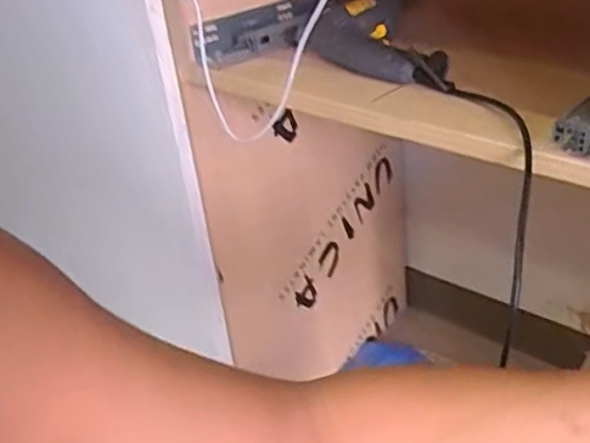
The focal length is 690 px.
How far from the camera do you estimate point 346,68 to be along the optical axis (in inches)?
29.15

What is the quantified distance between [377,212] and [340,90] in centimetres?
48.7

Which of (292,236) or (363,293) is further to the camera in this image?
(363,293)

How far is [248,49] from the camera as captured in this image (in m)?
0.81

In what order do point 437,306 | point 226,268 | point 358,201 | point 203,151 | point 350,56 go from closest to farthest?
point 350,56 < point 203,151 < point 226,268 < point 358,201 < point 437,306

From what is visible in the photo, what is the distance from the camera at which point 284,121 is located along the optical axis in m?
0.96

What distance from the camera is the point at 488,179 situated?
1.18m

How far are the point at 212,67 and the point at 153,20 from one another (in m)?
0.09

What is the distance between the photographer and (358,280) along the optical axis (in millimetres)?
1190

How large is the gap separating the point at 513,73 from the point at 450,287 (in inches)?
22.34

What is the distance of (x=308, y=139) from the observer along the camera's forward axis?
1.01 m

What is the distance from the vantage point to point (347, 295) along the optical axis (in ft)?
3.85

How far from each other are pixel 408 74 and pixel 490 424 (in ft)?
1.37

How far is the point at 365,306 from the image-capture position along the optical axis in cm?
121.2

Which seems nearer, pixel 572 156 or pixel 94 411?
pixel 94 411

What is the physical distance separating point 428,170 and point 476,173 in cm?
8.3

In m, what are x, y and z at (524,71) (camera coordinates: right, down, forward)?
(0.269, -0.176, 0.781)

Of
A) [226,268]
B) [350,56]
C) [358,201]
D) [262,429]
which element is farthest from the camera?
[358,201]

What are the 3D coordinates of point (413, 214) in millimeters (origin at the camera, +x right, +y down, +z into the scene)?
(217, -12, 1252)

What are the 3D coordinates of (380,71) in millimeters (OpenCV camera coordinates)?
(89, -157, 716)

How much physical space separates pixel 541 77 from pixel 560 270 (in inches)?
16.12

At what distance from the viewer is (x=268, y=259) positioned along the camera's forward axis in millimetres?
1047

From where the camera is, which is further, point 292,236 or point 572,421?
point 292,236
